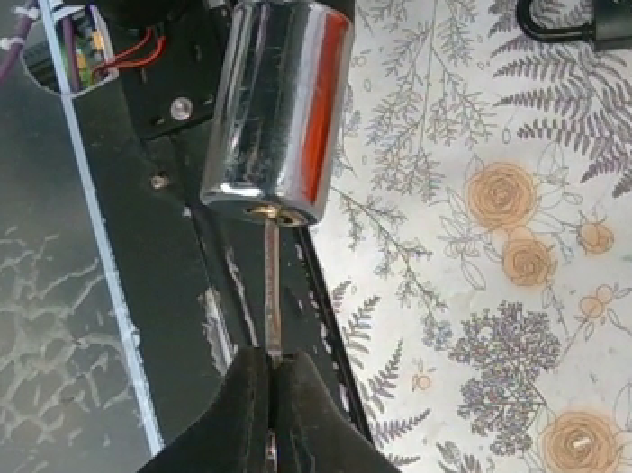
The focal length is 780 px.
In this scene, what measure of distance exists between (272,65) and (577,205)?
340 mm

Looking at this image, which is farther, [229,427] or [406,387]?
[406,387]

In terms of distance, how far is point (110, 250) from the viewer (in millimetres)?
506

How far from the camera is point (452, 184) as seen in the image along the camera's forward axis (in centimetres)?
46.6

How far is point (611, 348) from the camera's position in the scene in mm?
431

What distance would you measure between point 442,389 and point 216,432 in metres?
0.366

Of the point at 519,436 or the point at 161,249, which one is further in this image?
the point at 161,249

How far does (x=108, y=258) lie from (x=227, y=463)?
1.435 feet

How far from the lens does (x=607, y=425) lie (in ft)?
1.396

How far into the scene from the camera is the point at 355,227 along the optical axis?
474 millimetres

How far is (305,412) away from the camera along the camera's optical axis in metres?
0.105

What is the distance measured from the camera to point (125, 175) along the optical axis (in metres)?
0.512

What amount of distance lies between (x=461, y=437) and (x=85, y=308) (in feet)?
0.823

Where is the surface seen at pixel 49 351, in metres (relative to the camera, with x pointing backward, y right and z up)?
(-0.504, -0.177, -0.076)

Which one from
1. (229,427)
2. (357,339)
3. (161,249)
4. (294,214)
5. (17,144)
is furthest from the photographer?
(17,144)

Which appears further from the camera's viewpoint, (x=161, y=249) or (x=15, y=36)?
(x=15, y=36)

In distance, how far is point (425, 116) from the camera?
0.476 m

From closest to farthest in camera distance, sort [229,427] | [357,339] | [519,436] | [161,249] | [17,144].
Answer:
[229,427] → [519,436] → [357,339] → [161,249] → [17,144]

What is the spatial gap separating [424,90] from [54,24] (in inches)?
10.42

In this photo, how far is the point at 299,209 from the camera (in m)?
0.148

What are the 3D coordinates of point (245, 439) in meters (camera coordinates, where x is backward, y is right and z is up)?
(-0.096, -0.009, -0.025)

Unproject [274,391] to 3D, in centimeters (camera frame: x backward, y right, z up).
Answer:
(-11.9, -0.7, -2.4)

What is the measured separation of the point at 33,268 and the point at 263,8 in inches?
16.36
